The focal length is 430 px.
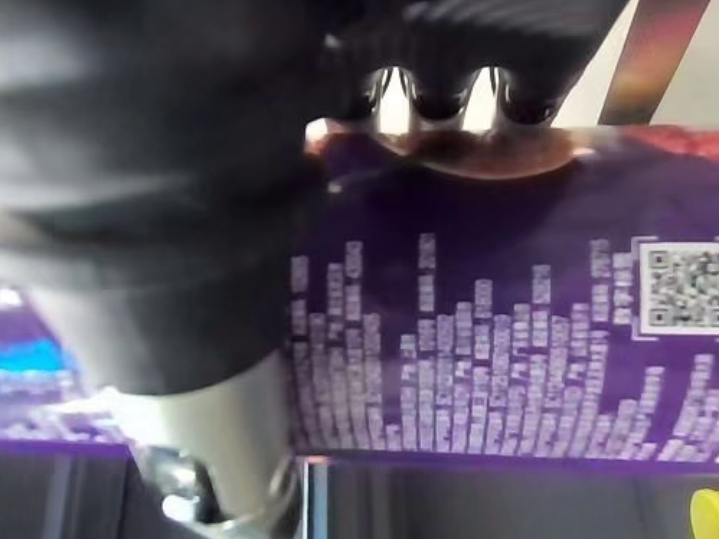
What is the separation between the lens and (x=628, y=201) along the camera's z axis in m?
0.076

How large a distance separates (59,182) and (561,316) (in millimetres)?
73

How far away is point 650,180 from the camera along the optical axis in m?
0.077

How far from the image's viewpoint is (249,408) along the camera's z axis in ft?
0.210

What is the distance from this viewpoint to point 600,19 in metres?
0.067

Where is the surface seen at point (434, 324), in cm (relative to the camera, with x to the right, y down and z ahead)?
(1.3, 1.0, 7.5)

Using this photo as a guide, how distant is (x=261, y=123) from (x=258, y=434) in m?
0.046

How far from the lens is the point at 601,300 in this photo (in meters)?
0.073

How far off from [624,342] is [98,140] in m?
0.081

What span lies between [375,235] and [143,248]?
0.126 ft

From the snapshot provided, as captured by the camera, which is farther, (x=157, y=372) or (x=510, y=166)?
(x=510, y=166)

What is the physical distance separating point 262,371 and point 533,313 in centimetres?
4.6

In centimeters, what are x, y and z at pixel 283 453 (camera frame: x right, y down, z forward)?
(-1.3, 3.2, 7.4)

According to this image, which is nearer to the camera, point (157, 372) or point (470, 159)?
point (157, 372)

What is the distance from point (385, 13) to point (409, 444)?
0.072 m

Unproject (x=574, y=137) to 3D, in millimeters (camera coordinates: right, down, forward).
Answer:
(42, -26, 85)

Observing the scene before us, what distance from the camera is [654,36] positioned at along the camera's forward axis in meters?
0.195

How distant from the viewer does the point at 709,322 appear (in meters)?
0.072

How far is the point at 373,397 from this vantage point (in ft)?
0.261

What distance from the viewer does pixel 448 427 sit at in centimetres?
8.0
